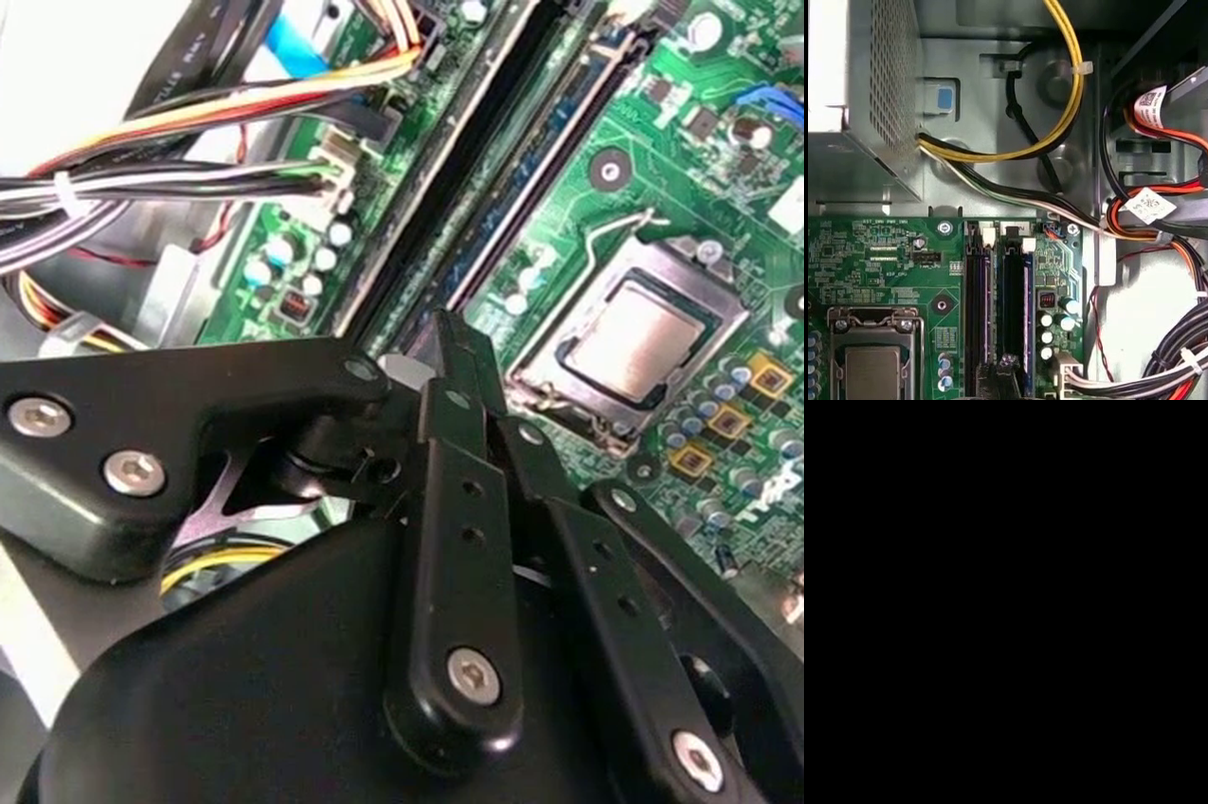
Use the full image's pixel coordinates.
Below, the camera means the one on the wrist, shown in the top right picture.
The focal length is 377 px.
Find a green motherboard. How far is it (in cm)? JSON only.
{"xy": [861, 255], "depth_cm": 21.1}
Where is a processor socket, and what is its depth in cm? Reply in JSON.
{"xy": [873, 365], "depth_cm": 20.3}
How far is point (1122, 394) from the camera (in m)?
0.170
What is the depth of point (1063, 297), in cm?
21.2
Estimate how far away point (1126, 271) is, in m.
0.232
